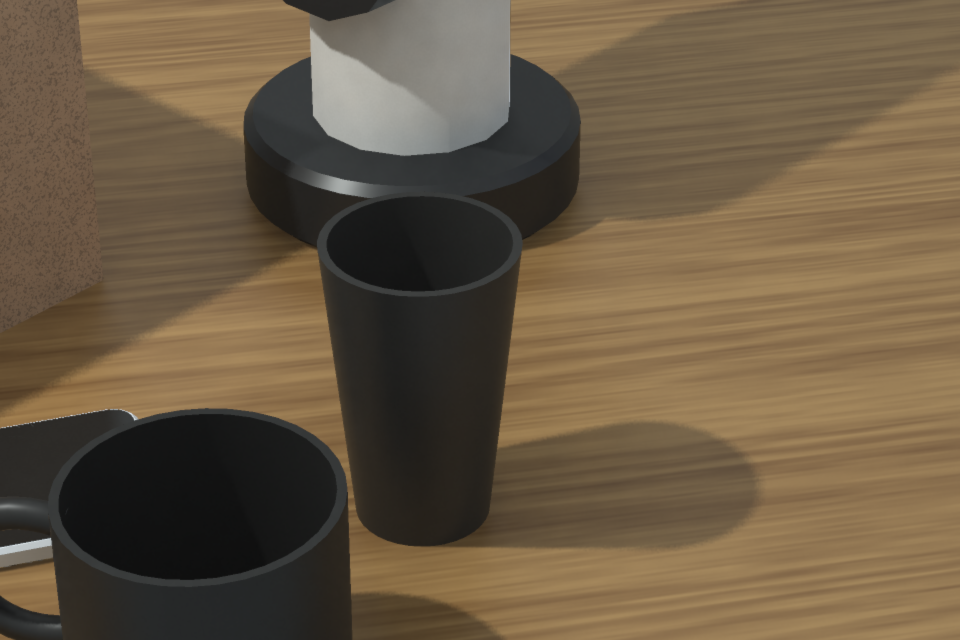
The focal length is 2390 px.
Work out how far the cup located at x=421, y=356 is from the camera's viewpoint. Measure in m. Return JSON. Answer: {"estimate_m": 0.746}
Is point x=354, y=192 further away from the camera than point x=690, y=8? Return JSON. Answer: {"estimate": false}
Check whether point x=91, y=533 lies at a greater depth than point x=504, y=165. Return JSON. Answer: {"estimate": false}
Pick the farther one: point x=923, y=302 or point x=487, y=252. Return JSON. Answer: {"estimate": "point x=923, y=302"}
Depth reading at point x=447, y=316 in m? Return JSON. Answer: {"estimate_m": 0.738}
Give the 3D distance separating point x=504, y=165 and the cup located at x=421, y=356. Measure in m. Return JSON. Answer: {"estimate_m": 0.214}
